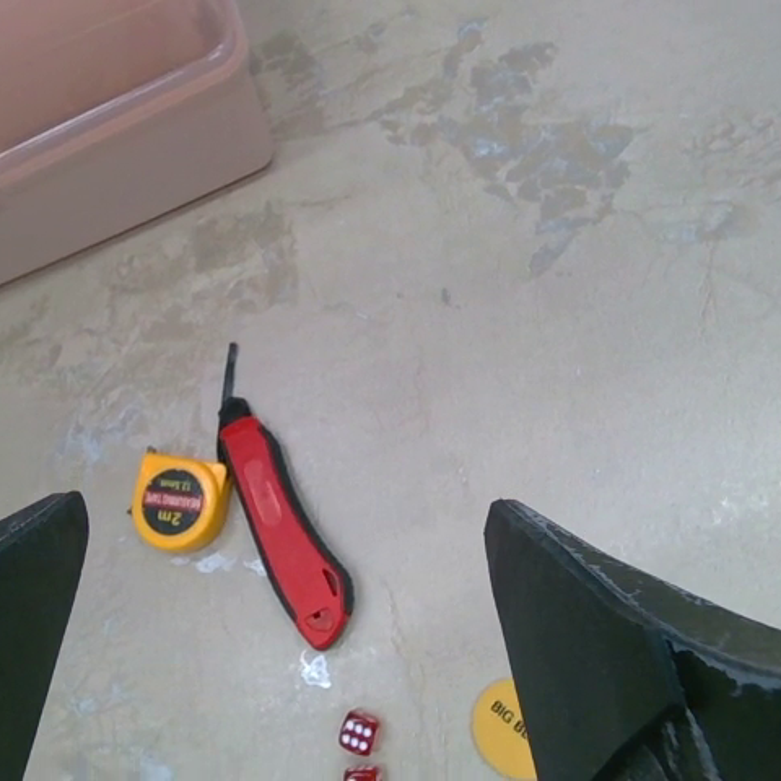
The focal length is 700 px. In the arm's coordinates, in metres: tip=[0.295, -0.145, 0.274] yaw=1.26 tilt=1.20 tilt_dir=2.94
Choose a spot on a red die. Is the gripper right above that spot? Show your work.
Red die: at (360, 724)
Going straight down, the gripper lands at: (426, 595)
Error right in the picture ≈ -0.036 m
Error up in the picture ≈ -0.065 m
Picture right, in the arm's axes = (cos(yaw), sin(yaw)) = (cos(1.26), sin(1.26)) = (0.306, 0.952)
Picture up, in the arm's axes = (-sin(yaw), cos(yaw)) = (-0.952, 0.306)
Move = error right × picture right + error up × picture up = -0.036 × (0.306, 0.952) + (-0.065) × (-0.952, 0.306) = (0.051, -0.054) m
Goal = tip + move = (0.295, -0.145) + (0.051, -0.054) = (0.346, -0.199) m
Length of the move = √(0.051² + (-0.054)²) = 0.074 m
Lined up (within 0.02 m)? 0.074 ≥ 0.02, so no
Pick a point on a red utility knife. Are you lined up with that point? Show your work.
Red utility knife: at (308, 576)
Going straight down, the gripper lands at: (426, 595)
Error right in the picture ≈ -0.062 m
Error up in the picture ≈ 0.010 m
Picture right, in the arm's axes = (cos(yaw), sin(yaw)) = (cos(1.26), sin(1.26)) = (0.306, 0.952)
Picture up, in the arm's axes = (-sin(yaw), cos(yaw)) = (-0.952, 0.306)
Move = error right × picture right + error up × picture up = -0.062 × (0.306, 0.952) + 0.010 × (-0.952, 0.306) = (-0.028, -0.056) m
Goal = tip + move = (0.295, -0.145) + (-0.028, -0.056) = (0.267, -0.201) m
Length of the move = √((-0.028)² + (-0.056)²) = 0.063 m
Lined up (within 0.02 m)? 0.063 ≥ 0.02, so no
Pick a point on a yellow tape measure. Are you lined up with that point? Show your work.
Yellow tape measure: at (179, 505)
Going straight down, the gripper lands at: (426, 595)
Error right in the picture ≈ -0.142 m
Error up in the picture ≈ 0.052 m
Picture right, in the arm's axes = (cos(yaw), sin(yaw)) = (cos(1.26), sin(1.26)) = (0.306, 0.952)
Picture up, in the arm's axes = (-sin(yaw), cos(yaw)) = (-0.952, 0.306)
Move = error right × picture right + error up × picture up = -0.142 × (0.306, 0.952) + 0.052 × (-0.952, 0.306) = (-0.093, -0.119) m
Goal = tip + move = (0.295, -0.145) + (-0.093, -0.119) = (0.202, -0.264) m
Length of the move = √((-0.093)² + (-0.119)²) = 0.151 m
Lined up (within 0.02 m)? 0.151 ≥ 0.02, so no
